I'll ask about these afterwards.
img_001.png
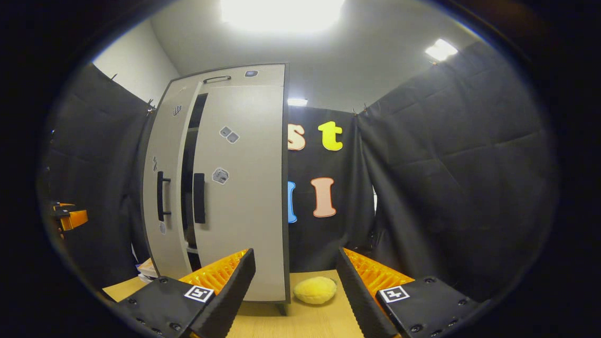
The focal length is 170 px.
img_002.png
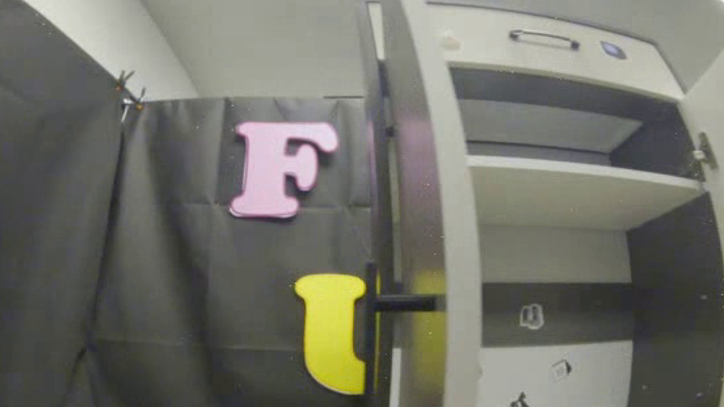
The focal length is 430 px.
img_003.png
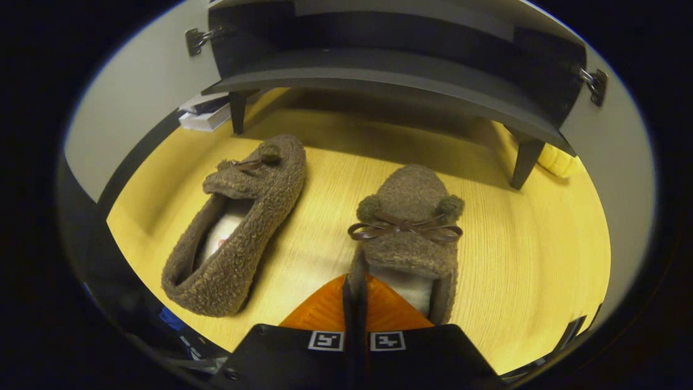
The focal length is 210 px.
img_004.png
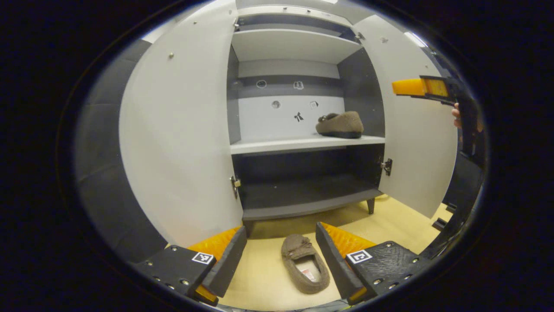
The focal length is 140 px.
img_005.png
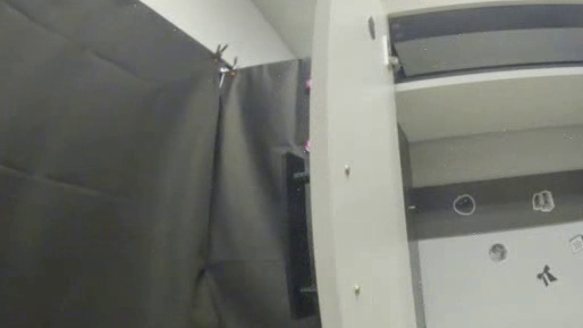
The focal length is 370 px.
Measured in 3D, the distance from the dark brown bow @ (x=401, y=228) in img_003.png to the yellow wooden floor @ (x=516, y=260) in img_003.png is 17.5 cm.
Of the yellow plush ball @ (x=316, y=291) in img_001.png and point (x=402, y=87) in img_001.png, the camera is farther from point (x=402, y=87) in img_001.png.
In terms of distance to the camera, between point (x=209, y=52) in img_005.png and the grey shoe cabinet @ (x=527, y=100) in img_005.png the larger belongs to point (x=209, y=52) in img_005.png.
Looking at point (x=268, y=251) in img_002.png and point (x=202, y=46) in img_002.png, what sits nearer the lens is point (x=268, y=251) in img_002.png.
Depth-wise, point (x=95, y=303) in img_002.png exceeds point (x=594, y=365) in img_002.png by 33.6 cm.
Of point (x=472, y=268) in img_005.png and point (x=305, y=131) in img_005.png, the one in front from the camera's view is point (x=472, y=268) in img_005.png.
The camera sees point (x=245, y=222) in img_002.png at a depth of 118.9 cm.
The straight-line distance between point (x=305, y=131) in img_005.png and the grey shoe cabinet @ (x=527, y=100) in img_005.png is 94.4 cm.
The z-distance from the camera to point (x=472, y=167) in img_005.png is 73.4 cm.
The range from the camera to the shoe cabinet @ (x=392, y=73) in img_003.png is 17.5 cm.
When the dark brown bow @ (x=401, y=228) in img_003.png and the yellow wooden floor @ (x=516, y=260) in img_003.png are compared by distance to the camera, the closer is the dark brown bow.
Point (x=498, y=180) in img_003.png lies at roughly 22.5 cm from the camera.
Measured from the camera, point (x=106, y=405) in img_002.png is 85.8 cm away.
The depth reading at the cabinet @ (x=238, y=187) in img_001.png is 43.1 cm.
